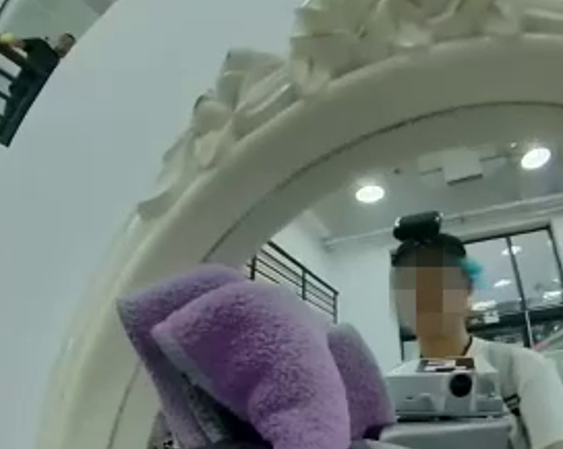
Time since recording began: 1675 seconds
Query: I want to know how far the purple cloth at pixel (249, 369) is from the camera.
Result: 9.8 cm
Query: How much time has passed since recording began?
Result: 1675 seconds
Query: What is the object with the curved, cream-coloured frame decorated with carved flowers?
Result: A mirror
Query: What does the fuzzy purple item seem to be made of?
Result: It seems to be made of soft, fluffy fabric.
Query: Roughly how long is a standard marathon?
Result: A standard marathon is about 42.2 kilometres long.
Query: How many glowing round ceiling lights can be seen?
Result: Two
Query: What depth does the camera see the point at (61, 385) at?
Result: 16.1 cm
